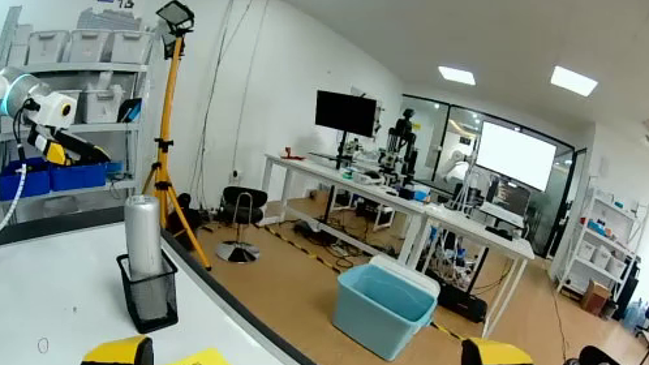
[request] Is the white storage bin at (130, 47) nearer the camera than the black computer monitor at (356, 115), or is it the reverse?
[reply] the white storage bin
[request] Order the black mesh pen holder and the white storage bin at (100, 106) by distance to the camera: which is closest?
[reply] the black mesh pen holder
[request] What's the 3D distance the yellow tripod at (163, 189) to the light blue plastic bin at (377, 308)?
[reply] 1591 mm
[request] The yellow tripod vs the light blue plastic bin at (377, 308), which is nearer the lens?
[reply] the light blue plastic bin
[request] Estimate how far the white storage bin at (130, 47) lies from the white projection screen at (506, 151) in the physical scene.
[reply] 2704 mm
